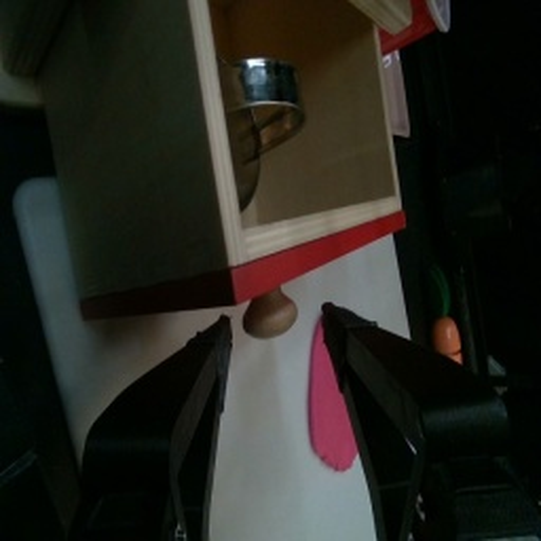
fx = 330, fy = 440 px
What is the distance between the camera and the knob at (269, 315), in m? 0.122
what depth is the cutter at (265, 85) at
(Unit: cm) 12.4
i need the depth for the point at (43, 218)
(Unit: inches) 4.6
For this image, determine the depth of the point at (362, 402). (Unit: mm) 117
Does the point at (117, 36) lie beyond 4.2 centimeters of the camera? yes
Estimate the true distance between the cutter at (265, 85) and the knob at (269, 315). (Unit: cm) 6.5
